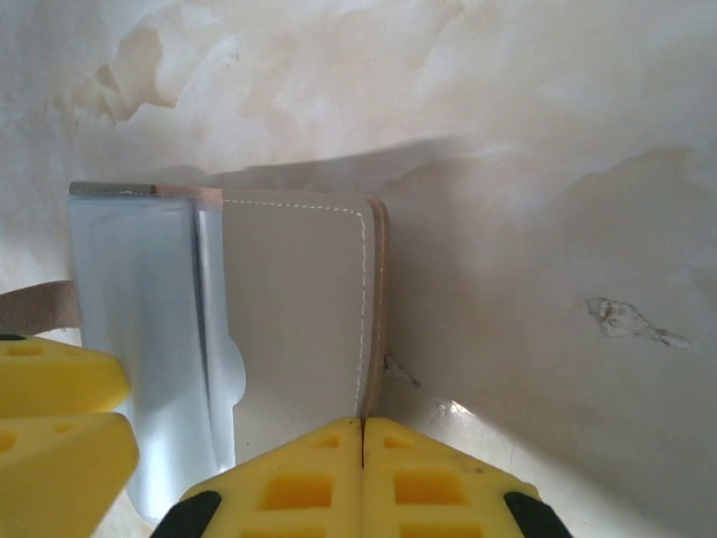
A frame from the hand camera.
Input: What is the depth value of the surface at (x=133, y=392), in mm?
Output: Approximately 152 mm.
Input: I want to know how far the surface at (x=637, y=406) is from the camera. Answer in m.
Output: About 0.082 m from the camera.
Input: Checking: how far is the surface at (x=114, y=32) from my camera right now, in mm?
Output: Depth: 152 mm.
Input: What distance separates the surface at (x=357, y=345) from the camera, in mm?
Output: 101 mm, roughly.
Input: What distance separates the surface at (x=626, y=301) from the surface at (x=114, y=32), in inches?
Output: It's about 6.8 in.
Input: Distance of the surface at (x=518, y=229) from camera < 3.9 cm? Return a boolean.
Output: false
